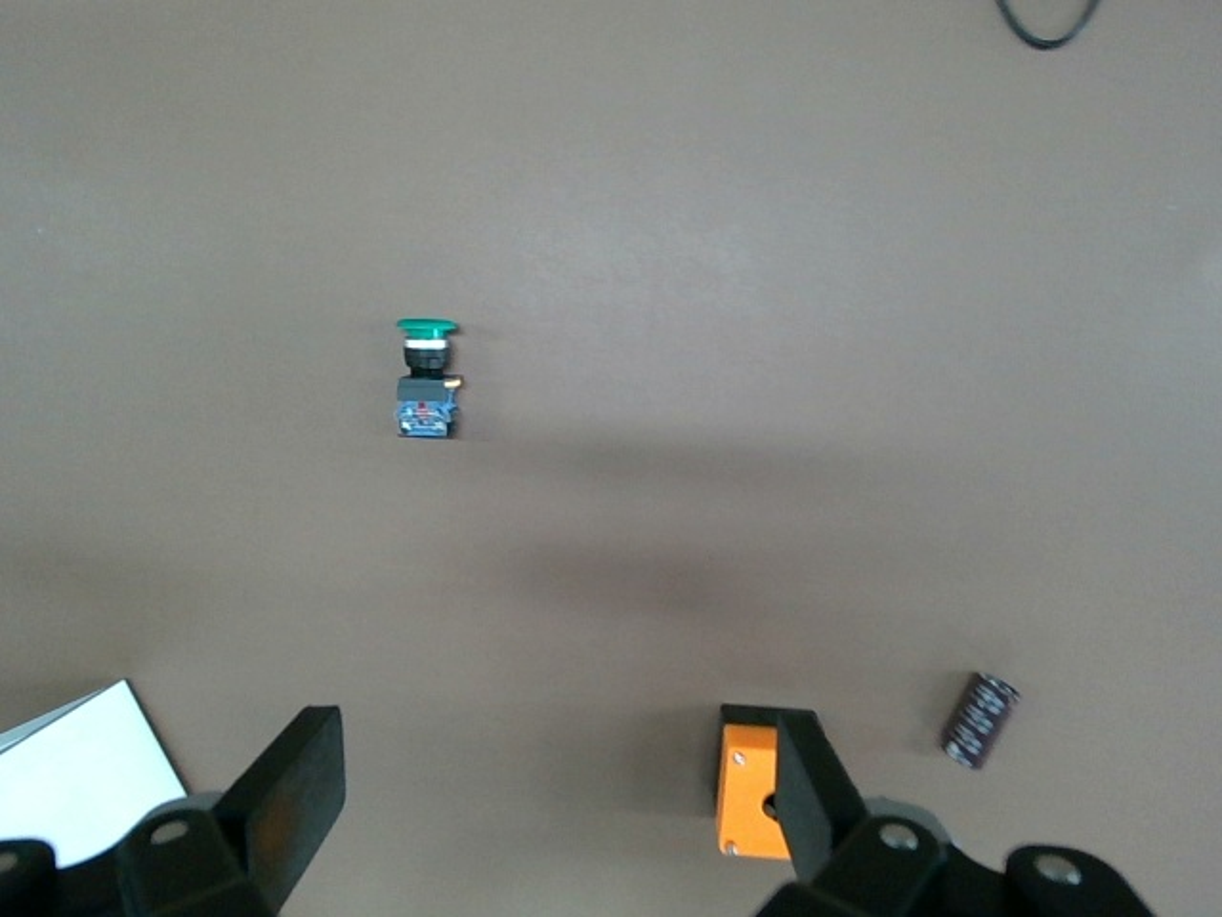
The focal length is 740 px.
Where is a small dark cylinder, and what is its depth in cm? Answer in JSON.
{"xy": [986, 705], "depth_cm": 51.2}
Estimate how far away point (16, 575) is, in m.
0.556
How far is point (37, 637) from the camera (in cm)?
56.3
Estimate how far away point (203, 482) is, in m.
0.538
